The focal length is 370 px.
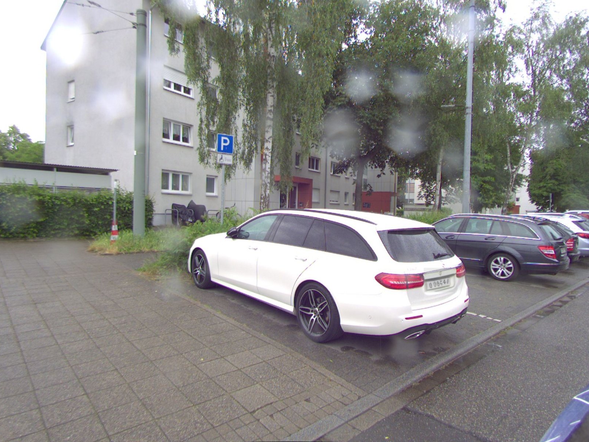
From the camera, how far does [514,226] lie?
8.40 meters

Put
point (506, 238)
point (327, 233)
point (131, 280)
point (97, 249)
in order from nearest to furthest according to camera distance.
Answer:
point (327, 233), point (131, 280), point (506, 238), point (97, 249)

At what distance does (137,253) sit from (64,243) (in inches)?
124

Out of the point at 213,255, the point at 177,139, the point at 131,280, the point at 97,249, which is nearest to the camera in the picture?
the point at 213,255

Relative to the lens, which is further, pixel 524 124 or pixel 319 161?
pixel 319 161

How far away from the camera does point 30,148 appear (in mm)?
51905

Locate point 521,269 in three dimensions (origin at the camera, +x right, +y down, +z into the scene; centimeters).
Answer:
(508, 104, 821)

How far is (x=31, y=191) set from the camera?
1148 cm

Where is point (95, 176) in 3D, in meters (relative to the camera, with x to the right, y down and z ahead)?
(-7.38, -1.60, 13.49)

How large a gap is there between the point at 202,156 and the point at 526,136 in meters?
25.0

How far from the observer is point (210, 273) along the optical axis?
6.21m

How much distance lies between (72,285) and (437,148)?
61.0 ft

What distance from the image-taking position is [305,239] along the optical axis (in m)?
4.58

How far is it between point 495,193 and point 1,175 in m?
51.8

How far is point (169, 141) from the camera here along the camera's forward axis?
1951 centimetres

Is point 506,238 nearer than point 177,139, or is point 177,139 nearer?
point 506,238

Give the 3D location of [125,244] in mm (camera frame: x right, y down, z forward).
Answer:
(-4516, 599, 9742)

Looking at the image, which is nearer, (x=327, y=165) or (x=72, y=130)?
(x=72, y=130)

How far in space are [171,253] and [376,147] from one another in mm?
18328

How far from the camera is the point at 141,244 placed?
9823 mm

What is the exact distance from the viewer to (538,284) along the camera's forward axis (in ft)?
26.2

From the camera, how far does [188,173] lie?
68.2 feet

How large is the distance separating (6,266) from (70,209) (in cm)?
510
